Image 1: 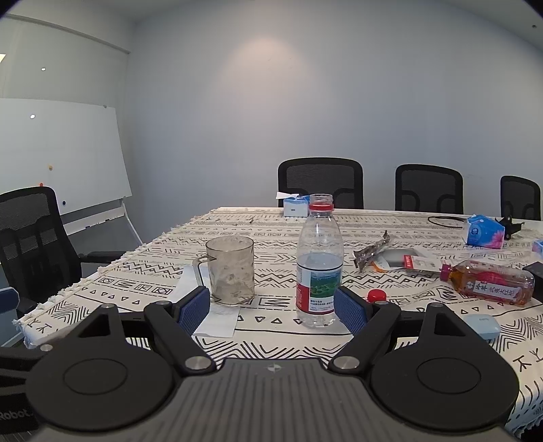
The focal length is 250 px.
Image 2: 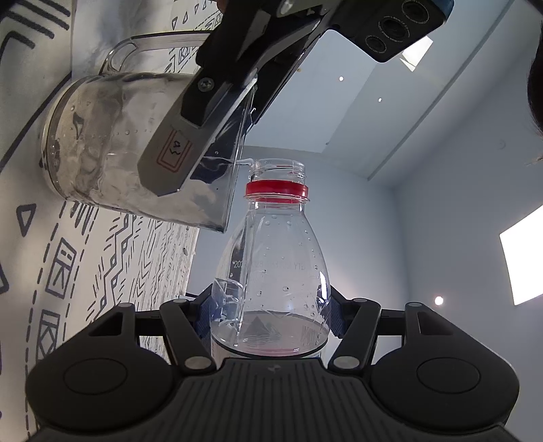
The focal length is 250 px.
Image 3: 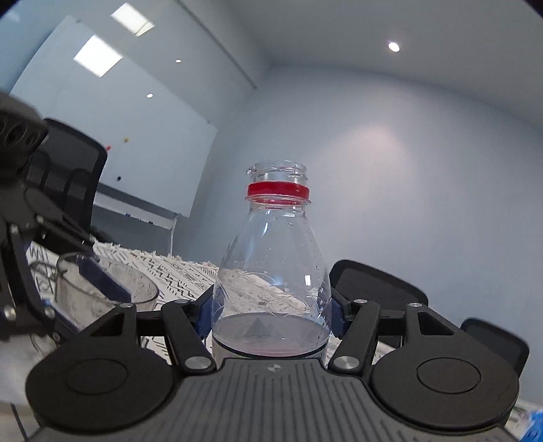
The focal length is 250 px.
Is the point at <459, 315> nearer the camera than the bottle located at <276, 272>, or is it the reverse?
the bottle located at <276, 272>
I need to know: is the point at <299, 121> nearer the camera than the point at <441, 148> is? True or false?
false
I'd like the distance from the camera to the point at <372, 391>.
4.6 cm
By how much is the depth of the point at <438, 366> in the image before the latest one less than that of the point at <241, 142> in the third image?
214.7 cm
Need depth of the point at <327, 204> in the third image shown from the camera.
173.9 cm
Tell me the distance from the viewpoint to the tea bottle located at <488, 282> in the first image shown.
31.4 cm
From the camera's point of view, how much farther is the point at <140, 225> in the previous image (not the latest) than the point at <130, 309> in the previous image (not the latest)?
17.6 cm
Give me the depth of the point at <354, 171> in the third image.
170.8 cm
